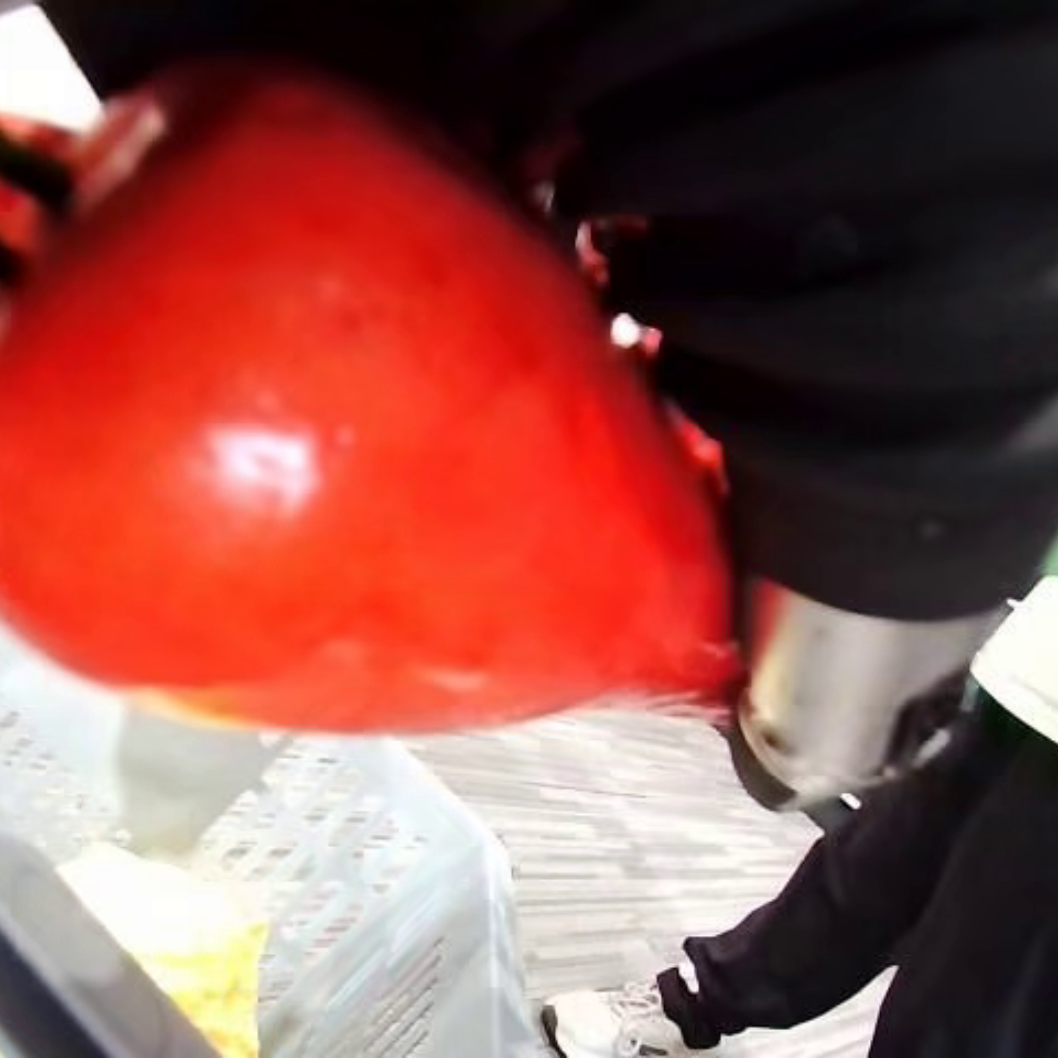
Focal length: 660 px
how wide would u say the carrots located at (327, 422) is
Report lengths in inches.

Around 2.8 in, I'd say.

